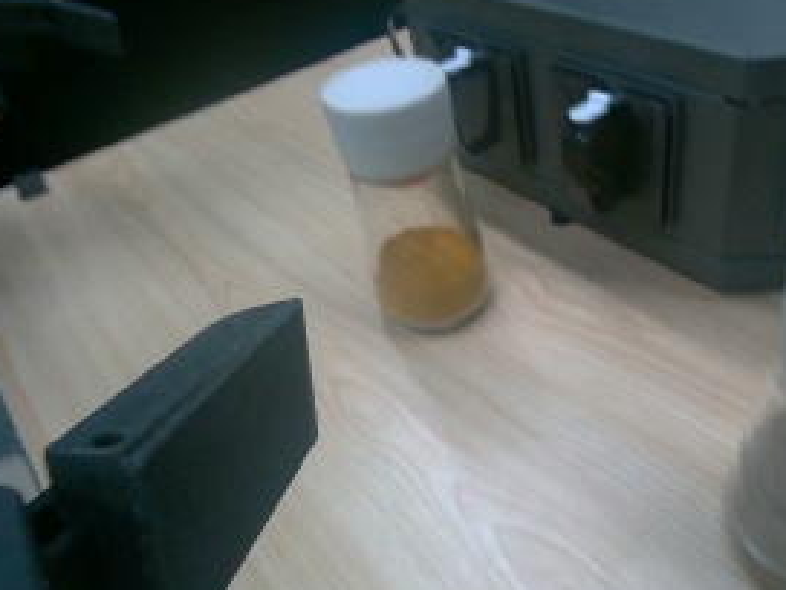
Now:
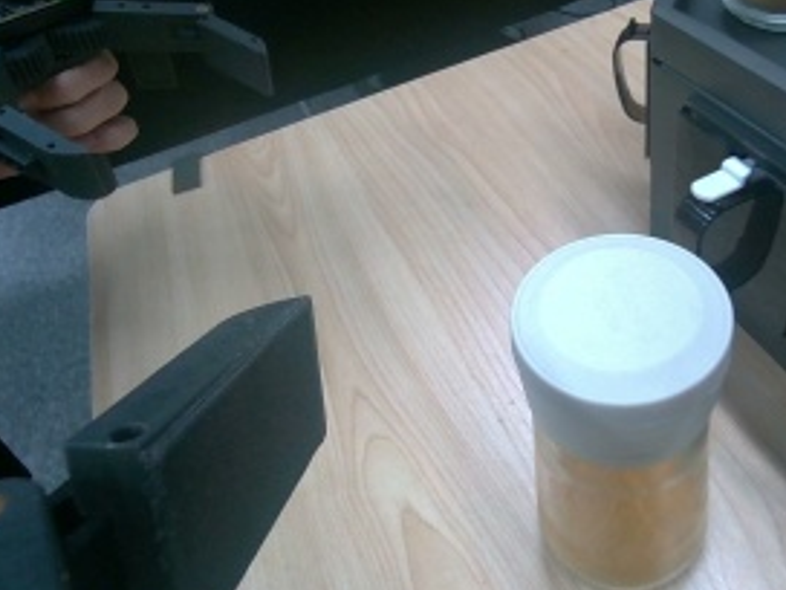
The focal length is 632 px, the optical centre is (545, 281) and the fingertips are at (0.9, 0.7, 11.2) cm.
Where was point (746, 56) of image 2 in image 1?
out of view
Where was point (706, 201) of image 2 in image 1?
[448, 73]
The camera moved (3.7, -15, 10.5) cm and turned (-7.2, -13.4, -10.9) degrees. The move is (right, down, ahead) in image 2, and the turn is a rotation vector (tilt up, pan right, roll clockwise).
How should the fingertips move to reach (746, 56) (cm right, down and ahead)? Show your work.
Same point in image 1: out of view, so can't triangulate
Depth by eye ≈ 25.5 cm
Right of the camera ≈ 8.2 cm
Down from the camera ≈ -9.2 cm
From the fingertips = (right, down, depth) − fingertips = (8.2, -9.2, 25.5) − (0.9, 0.7, 11.2) = (7.3, -9.9, 14.3) cm
Between the fingers? no
